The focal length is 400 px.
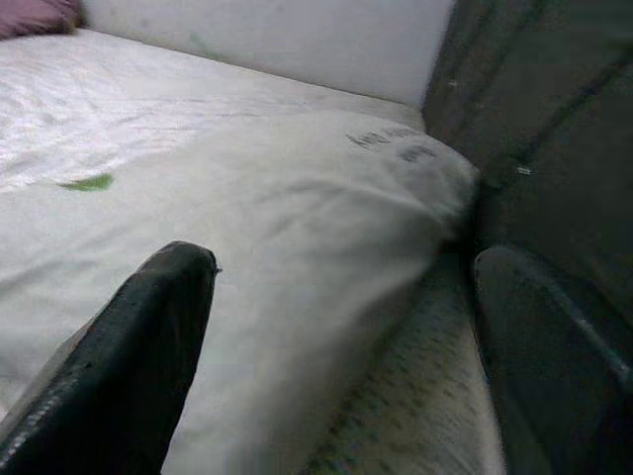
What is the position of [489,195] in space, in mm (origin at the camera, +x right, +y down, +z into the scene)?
(221, -50, 521)

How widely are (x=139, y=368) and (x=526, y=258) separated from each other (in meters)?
0.078

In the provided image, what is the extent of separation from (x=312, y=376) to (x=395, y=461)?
143mm

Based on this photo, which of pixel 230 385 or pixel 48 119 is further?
pixel 48 119

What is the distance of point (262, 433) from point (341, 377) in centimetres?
6.5

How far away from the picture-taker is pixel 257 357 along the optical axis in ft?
0.705

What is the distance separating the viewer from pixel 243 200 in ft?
1.007

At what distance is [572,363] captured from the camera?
2.65 inches

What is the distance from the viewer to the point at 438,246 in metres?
0.415

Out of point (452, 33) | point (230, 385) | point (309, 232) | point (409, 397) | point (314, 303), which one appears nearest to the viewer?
point (230, 385)

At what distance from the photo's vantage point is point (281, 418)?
0.202 metres

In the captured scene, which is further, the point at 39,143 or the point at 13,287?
the point at 39,143

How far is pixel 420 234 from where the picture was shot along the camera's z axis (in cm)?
38.4

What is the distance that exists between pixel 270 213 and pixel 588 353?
0.250m

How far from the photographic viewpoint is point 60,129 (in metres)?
0.709

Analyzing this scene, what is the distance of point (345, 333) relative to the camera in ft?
0.842

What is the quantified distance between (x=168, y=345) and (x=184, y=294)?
11 mm

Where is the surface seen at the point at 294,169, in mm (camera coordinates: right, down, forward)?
(-21, -56, 356)

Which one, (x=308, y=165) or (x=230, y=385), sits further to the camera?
(x=308, y=165)

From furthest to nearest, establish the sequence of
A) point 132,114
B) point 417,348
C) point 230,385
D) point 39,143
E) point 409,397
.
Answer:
point 132,114, point 39,143, point 417,348, point 409,397, point 230,385

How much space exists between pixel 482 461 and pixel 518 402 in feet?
0.981

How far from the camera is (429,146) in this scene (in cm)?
51.3

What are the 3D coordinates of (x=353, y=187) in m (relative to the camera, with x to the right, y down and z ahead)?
(0.031, -0.040, 0.353)
